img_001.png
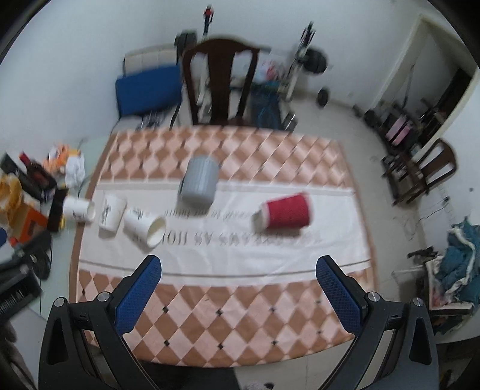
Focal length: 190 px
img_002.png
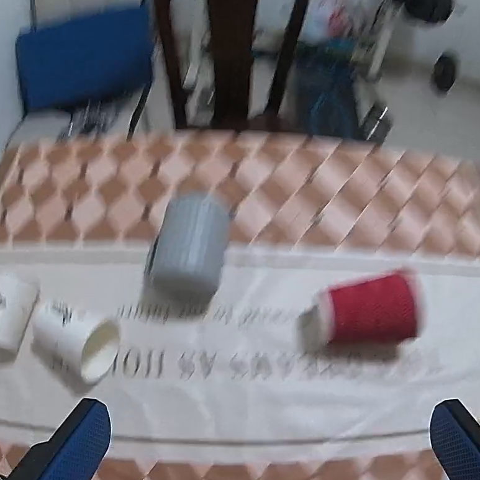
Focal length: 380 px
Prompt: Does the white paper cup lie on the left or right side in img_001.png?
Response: left

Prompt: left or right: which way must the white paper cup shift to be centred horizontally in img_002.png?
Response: right

